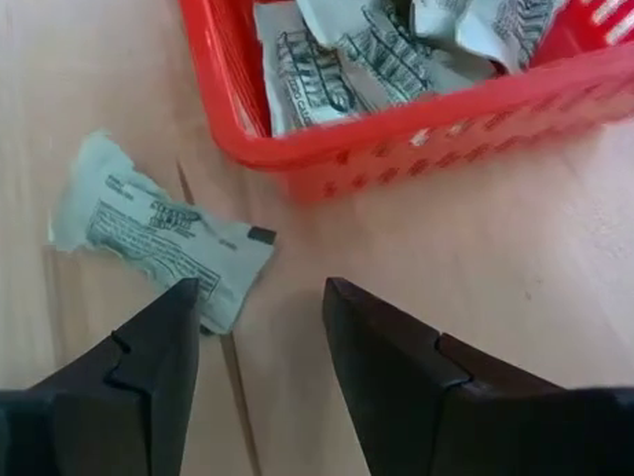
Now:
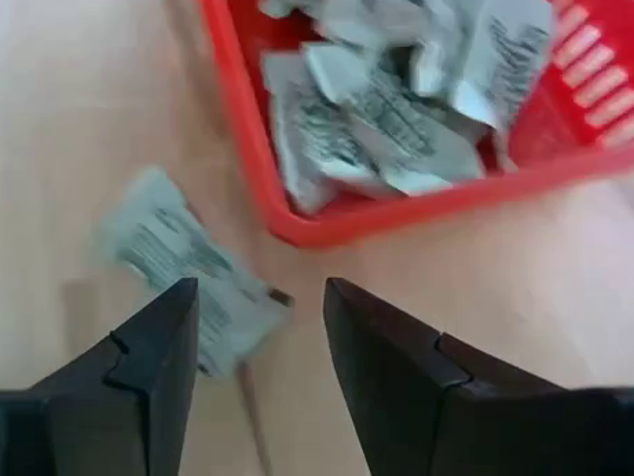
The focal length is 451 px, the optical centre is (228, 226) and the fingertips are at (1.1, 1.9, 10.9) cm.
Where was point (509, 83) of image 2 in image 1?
[523, 20]
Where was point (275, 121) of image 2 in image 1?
[263, 70]
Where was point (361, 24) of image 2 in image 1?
out of view
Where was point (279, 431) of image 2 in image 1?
[267, 401]
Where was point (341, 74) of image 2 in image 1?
[332, 16]
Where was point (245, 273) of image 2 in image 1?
[221, 220]
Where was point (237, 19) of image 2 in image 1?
out of view
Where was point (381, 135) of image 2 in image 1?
[377, 80]
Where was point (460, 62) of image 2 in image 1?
out of view
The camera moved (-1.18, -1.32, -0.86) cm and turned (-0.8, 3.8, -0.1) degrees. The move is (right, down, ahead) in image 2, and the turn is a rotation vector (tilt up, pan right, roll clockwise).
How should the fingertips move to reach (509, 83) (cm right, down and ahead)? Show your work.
Same point in image 1: (523, 20)
Lens distortion: small
Corrected for the turn = (523, 20) rotated by (0.8, -3.8, 0.1) degrees = (484, 21)
Parallax in y = 21 - 83 = -62 px
Pixels from centre = 21 - 226 = -205 px
Depth = (focal length × move down - pixels from centre × move ahead) / parallax = (451 × (-1.32) - (-205) × (-0.86)) / (-62) = (-595.32 - 176.3) / (-62) = -771.62 / (-62) = 12.4 cm
Right of the camera = (x - centre x) × depth / focal length = (509 - 228) × 12.4 / 451 = 7.7 cm
Down from the camera = (y - centre y) × depth / focal length = (83 - 226) × 12.4 / 451 = -3.9 cm
Offset = (right, down, depth) - fingertips = (7.7, -3.9, 12.4) - (1.1, 1.9, 10.9) = (6.6, -5.8, 1.5) cm
Between the fingers? no
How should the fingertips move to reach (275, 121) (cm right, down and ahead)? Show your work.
Same point in image 1: (263, 70)
Lens distortion: small
Corrected for the turn = (263, 70) rotated by (0.8, -3.8, 0.1) degrees = (233, 63)
Parallax in y = 63 - 121 = -58 px
Pixels from centre = 63 - 226 = -163 px
Depth = (focal length × move down - pixels from centre × move ahead) / parallax = (451 × (-1.32) - (-163) × (-0.86)) / (-58) = (-595.32 - 140.18) / (-58) = -735.5 / (-58) = 12.7 cm
Right of the camera = (x - centre x) × depth / focal length = (275 - 228) × 12.7 / 451 = 1.3 cm
Down from the camera = (y - centre y) × depth / focal length = (121 - 226) × 12.7 / 451 = -3.0 cm
Offset = (right, down, depth) - fingertips = (1.3, -3.0, 12.7) - (1.1, 1.9, 10.9) = (0.2, -4.9, 1.8) cm
Between the fingers? no
